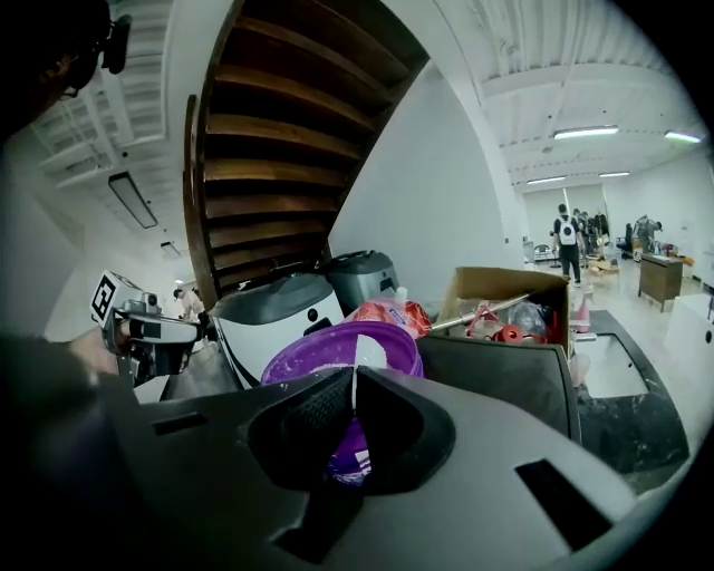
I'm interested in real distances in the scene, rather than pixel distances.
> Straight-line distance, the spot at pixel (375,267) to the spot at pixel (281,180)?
922 millimeters
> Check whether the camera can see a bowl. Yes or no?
Yes
